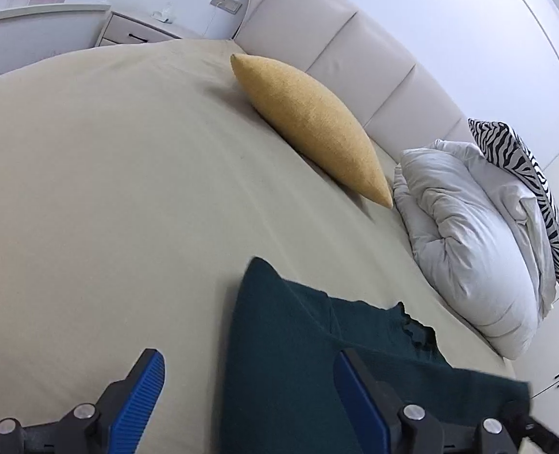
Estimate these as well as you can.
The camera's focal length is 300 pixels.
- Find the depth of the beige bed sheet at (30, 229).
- Roughly 14.0 centimeters from the viewpoint.
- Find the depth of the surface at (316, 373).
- Roughly 19.7 centimeters from the viewpoint.
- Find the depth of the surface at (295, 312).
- Roughly 22.8 centimeters from the viewpoint.
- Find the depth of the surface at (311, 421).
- Roughly 16.6 centimeters from the viewpoint.
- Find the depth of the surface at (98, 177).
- Roughly 20.9 centimeters from the viewpoint.
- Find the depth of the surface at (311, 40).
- Roughly 146.3 centimeters from the viewpoint.
